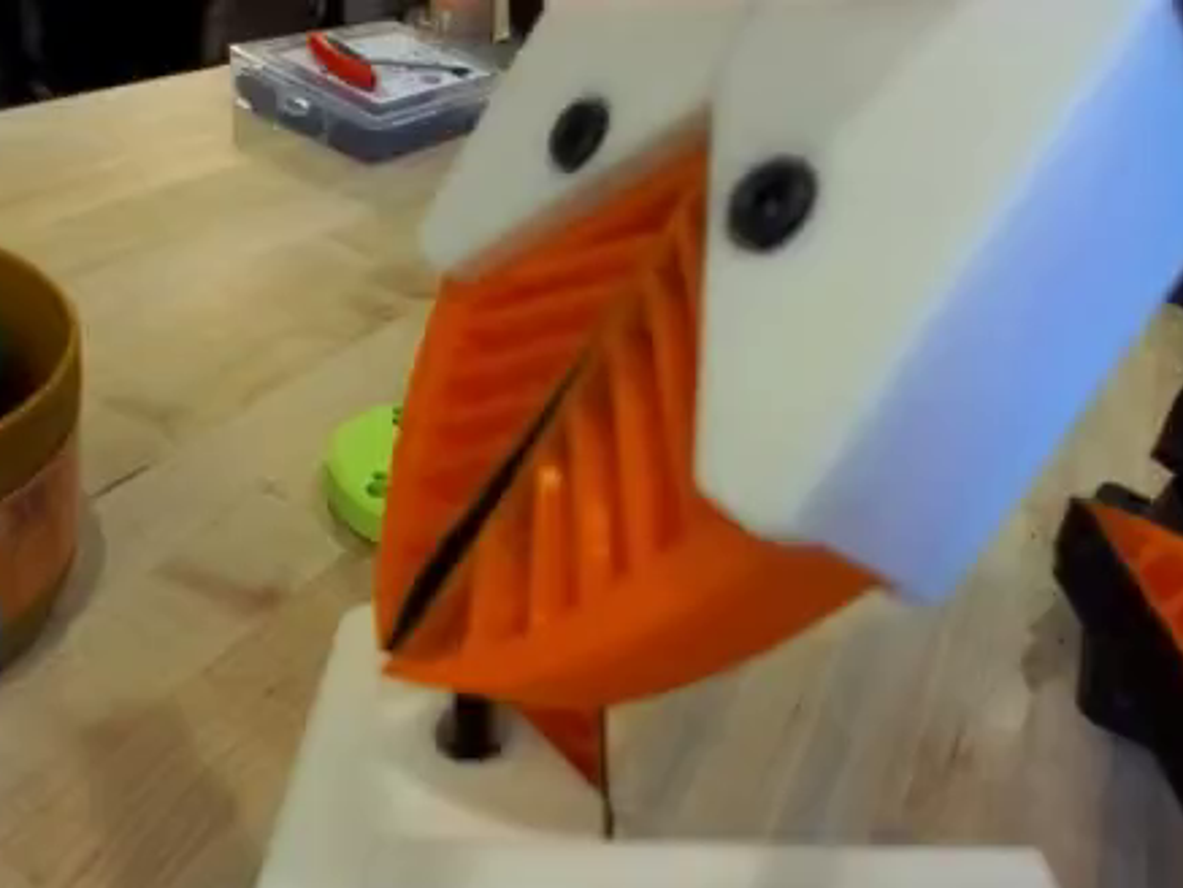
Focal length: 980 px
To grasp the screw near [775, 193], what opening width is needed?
1.1 cm
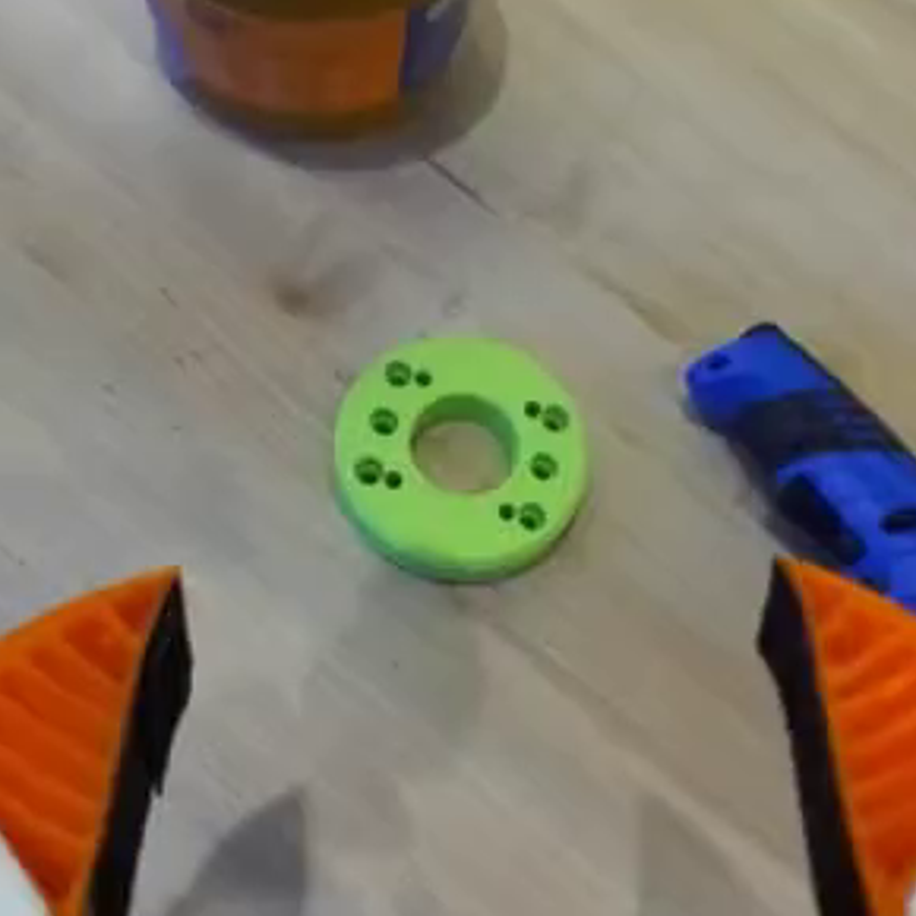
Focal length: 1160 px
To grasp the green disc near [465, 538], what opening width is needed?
8.6 cm
